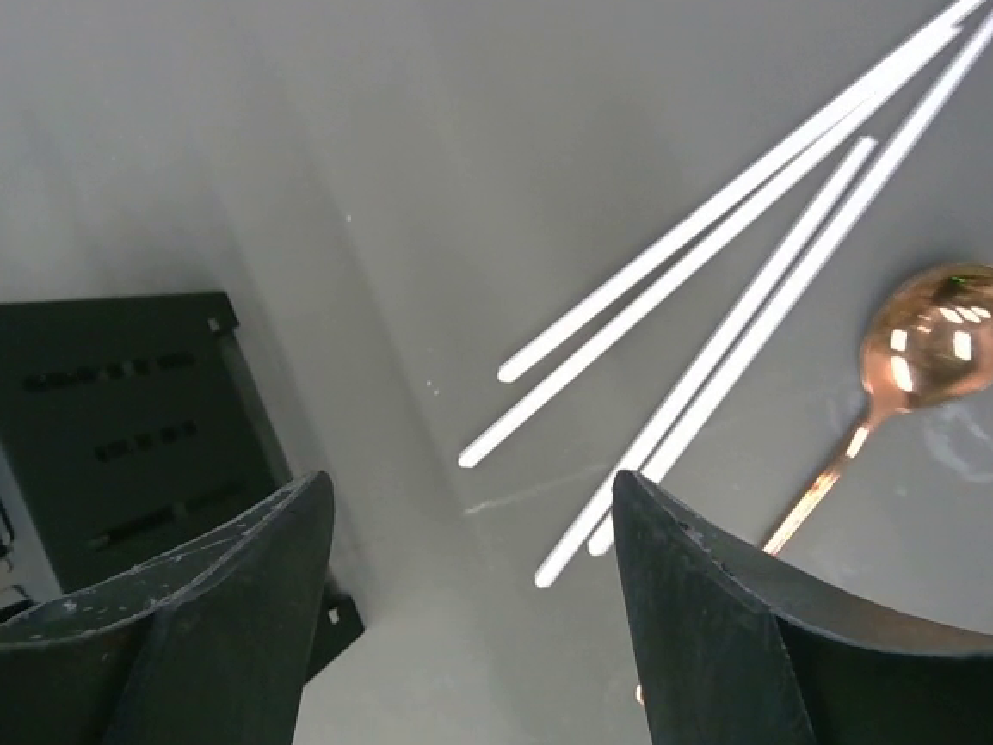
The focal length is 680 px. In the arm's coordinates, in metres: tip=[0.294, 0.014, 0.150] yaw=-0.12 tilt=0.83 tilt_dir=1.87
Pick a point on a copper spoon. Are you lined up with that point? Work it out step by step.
Copper spoon: at (949, 334)
Going straight down, the gripper lands at: (614, 403)
Error right in the picture ≈ 0.108 m
Error up in the picture ≈ 0.031 m
Picture right, in the arm's axes = (cos(yaw), sin(yaw)) = (cos(-0.12), sin(-0.12)) = (0.993, -0.120)
Picture up, in the arm's axes = (-sin(yaw), cos(yaw)) = (0.120, 0.993)
Move = error right * picture right + error up * picture up = 0.108 * (0.993, -0.120) + 0.031 * (0.120, 0.993) = (0.111, 0.018) m
Target = tip + move = (0.294, 0.014) + (0.111, 0.018) = (0.405, 0.032) m
Length of the move = sqrt(0.111^2 + 0.018^2) = 0.112 m
Lined up (within 0.02 m)? 0.112 >= 0.02, so no
